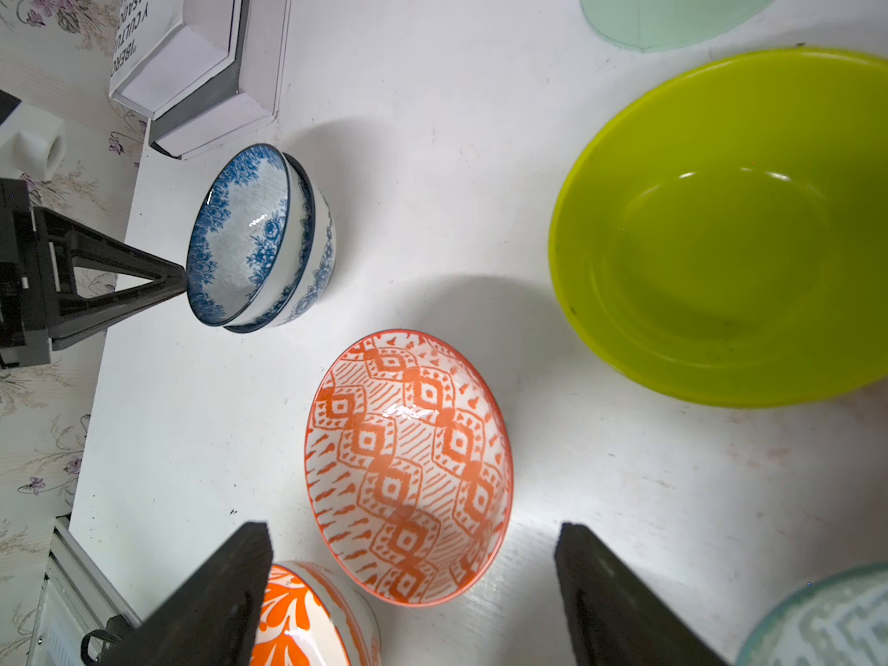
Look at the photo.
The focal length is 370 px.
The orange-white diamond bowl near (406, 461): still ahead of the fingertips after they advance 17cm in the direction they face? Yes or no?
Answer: No.
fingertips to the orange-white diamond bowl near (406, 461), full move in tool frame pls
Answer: 0.1cm to the left, 7.6cm down, 10.4cm forward.
